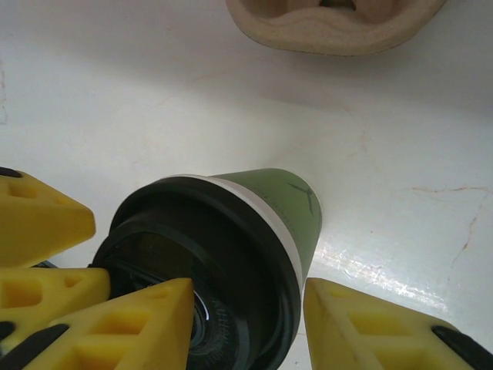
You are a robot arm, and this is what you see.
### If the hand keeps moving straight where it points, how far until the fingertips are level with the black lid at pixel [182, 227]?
Around 1.3cm forward.

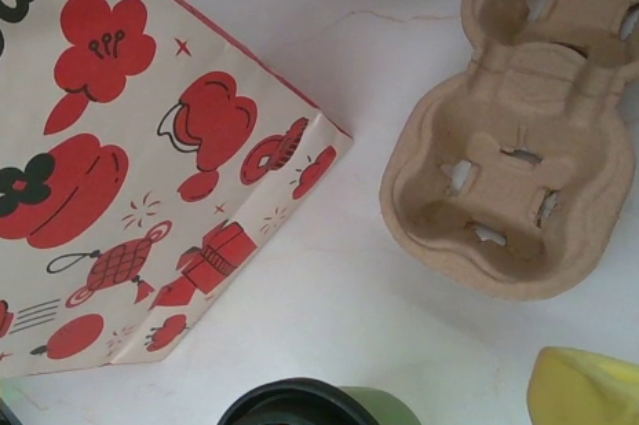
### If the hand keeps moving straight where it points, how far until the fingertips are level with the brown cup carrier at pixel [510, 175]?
Around 19.8cm forward.

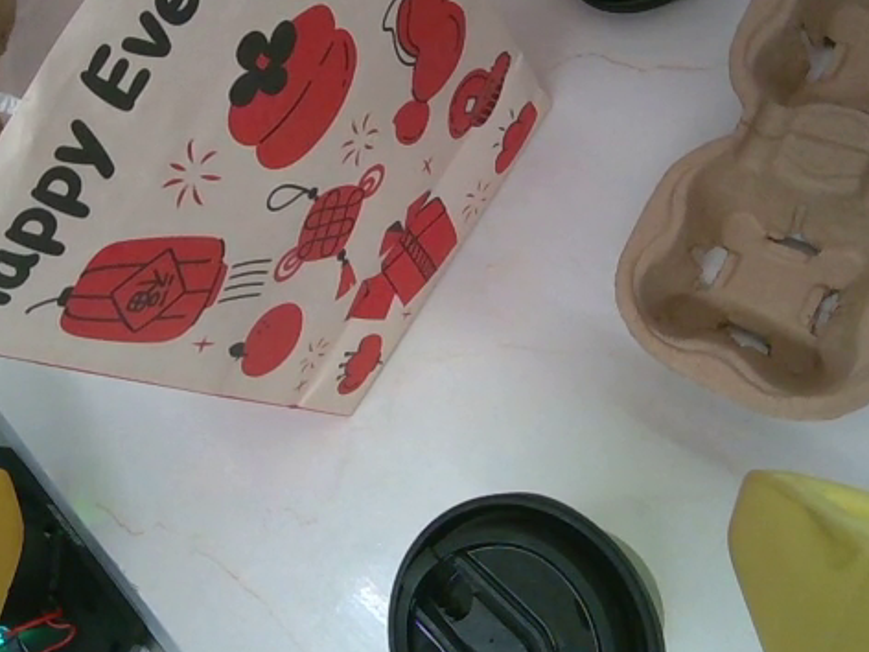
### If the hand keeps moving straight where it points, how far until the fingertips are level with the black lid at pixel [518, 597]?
Around 8.1cm forward.

